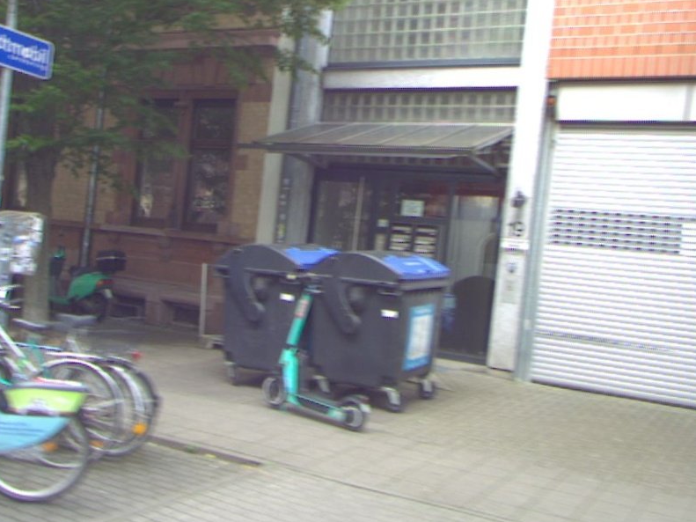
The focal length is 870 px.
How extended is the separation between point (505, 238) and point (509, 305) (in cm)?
83

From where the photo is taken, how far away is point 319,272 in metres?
8.33

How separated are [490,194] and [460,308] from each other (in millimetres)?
1787

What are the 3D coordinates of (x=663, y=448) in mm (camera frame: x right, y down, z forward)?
(2816, 1627, 8005)

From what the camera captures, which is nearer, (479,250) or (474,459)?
(474,459)

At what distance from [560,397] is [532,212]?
236 centimetres

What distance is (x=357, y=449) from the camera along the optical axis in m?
6.72

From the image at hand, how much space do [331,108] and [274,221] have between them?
1835mm

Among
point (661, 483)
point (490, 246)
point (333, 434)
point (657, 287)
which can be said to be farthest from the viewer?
point (490, 246)

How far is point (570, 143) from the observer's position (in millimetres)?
11407

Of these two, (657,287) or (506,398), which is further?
(657,287)

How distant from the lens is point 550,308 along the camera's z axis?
11369 millimetres

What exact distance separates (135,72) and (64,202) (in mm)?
6146

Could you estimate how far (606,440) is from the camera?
8.01 m

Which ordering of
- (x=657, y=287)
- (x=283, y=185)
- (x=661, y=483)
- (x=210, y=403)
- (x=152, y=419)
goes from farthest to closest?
(x=283, y=185) → (x=657, y=287) → (x=210, y=403) → (x=661, y=483) → (x=152, y=419)

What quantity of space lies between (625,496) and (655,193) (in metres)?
5.52

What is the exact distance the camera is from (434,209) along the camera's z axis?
1409 centimetres

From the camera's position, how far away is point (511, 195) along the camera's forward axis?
11.5m

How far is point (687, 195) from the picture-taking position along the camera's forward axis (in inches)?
423

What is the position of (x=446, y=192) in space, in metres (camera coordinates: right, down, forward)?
(1.54, -1.04, 14.05)

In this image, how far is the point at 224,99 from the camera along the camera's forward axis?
13792mm

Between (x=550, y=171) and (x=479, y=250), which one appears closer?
(x=550, y=171)

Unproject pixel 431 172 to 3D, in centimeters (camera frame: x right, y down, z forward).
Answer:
(115, -119, 1235)
